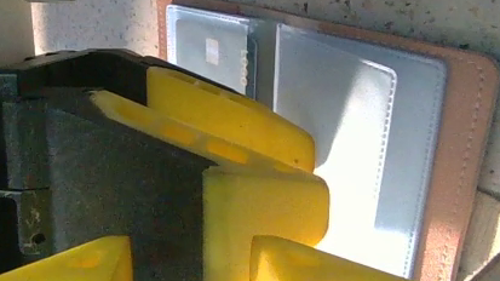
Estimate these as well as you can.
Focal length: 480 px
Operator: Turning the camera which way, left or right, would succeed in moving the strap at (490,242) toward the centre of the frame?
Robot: right
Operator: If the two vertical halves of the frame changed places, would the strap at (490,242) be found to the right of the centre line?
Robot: no
